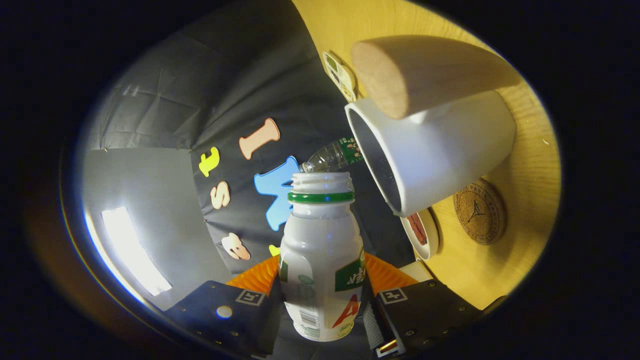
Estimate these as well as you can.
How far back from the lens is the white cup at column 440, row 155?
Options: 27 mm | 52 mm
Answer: 52 mm
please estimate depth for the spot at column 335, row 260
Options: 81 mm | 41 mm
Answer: 81 mm
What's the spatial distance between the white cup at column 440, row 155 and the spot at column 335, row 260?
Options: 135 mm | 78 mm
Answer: 78 mm
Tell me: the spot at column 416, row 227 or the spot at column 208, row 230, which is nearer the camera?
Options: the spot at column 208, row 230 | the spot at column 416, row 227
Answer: the spot at column 416, row 227
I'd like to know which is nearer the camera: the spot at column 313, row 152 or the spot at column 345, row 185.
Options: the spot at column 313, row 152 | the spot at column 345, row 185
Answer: the spot at column 345, row 185
